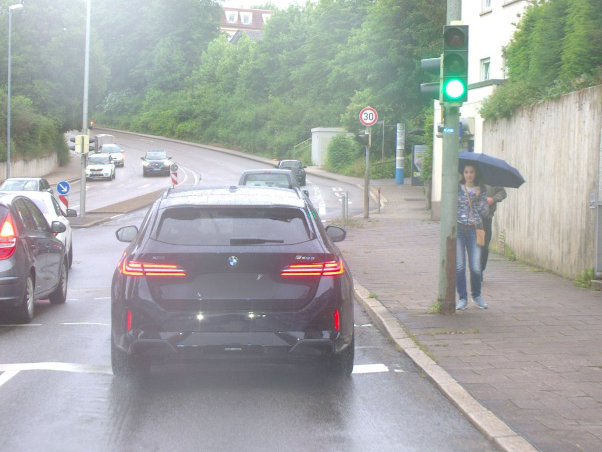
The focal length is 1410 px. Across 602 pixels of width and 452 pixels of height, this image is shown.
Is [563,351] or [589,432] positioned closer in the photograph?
[589,432]

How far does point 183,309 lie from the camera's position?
9741 mm

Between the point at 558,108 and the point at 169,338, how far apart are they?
14170 mm

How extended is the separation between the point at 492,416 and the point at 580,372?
85.5 inches

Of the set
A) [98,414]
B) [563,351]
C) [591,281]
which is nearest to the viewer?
[98,414]

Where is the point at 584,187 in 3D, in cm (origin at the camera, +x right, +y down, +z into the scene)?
(409, -55, 2042)

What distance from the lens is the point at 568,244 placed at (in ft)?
71.1

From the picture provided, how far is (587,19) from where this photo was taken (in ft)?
75.3

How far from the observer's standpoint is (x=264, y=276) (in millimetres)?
9714

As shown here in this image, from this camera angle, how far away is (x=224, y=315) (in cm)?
971

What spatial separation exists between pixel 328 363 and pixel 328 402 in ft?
0.91

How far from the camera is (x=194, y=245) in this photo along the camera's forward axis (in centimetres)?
980

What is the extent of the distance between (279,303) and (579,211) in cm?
1191

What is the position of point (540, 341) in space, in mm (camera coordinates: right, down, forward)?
(2253, 1073, 13298)

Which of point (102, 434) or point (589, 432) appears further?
point (102, 434)

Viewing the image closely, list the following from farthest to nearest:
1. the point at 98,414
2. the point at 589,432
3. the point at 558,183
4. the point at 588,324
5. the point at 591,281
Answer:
the point at 558,183 → the point at 591,281 → the point at 588,324 → the point at 98,414 → the point at 589,432

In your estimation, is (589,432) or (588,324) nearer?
(589,432)

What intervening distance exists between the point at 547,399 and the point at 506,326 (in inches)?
173

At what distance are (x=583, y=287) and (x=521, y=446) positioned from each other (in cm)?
1164

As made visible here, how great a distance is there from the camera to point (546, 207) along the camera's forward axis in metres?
23.5

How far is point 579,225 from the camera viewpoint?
20856mm

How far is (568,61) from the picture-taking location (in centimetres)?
2388

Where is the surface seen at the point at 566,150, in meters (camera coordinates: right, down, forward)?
(4.10, -1.16, 21.88)
